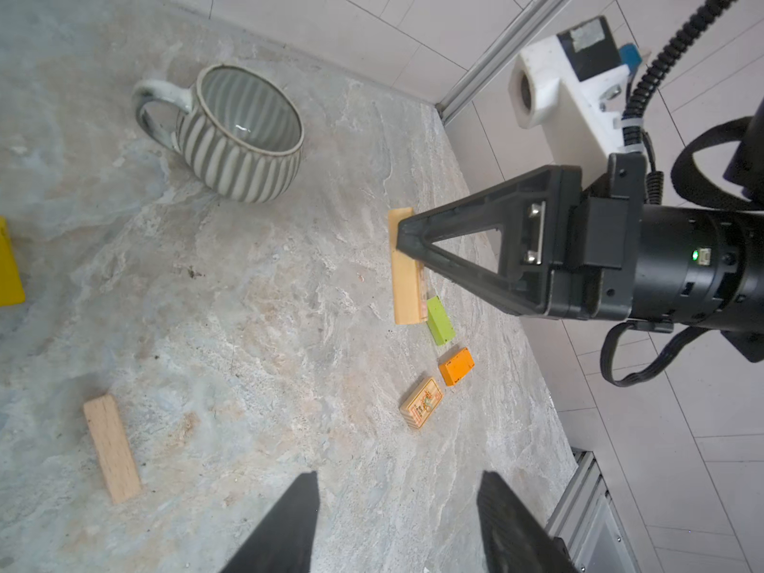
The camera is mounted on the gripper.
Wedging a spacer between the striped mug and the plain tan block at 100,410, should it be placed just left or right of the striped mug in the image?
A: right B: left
B
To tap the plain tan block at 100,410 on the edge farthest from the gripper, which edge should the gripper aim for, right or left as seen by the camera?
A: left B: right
A
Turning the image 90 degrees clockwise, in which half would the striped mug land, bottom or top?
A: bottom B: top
B
